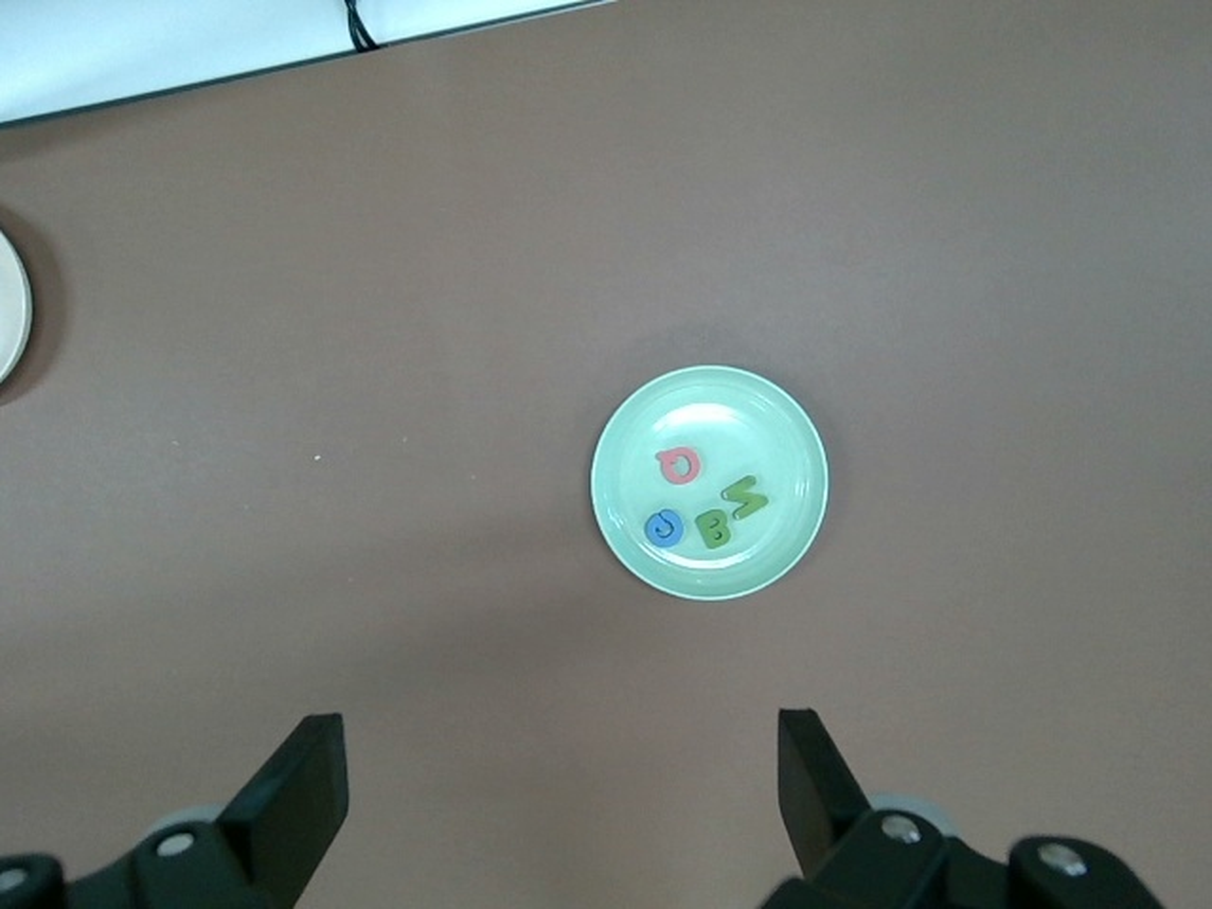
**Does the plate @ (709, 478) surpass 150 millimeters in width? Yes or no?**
yes

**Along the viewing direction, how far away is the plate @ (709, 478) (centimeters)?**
63.6 centimeters or so.

